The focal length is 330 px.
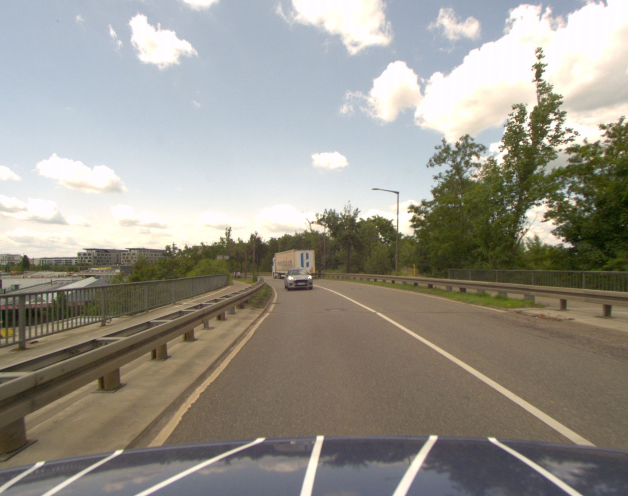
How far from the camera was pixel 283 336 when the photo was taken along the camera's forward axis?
8178 mm

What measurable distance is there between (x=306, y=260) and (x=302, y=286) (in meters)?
20.0

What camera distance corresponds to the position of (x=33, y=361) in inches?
223

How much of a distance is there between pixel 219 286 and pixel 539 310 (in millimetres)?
17824

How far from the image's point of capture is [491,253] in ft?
56.8

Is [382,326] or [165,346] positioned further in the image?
[382,326]

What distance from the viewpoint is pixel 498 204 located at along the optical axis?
631 inches

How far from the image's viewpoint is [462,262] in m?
22.1

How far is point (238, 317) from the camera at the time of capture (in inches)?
420

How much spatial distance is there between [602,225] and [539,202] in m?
2.60

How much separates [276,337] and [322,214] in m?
33.3

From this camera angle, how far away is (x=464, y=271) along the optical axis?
21.6 metres

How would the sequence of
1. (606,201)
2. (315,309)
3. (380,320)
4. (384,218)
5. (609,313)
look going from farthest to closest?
1. (384,218)
2. (606,201)
3. (315,309)
4. (380,320)
5. (609,313)

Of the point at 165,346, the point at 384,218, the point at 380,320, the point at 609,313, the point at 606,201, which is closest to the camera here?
the point at 165,346

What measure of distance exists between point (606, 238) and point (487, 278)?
5245 millimetres

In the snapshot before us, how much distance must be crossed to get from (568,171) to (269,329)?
63.2 ft

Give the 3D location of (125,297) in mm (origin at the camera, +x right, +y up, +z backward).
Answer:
(-5251, -1389, -9364)

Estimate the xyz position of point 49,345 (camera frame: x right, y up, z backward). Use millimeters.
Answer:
(-5446, -2020, -6908)

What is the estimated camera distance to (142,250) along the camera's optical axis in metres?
25.3

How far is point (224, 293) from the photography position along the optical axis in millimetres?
20326

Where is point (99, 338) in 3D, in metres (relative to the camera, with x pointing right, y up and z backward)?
(-4.78, -2.03, -7.45)

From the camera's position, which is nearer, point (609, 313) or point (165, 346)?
point (165, 346)

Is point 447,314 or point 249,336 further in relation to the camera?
point 447,314
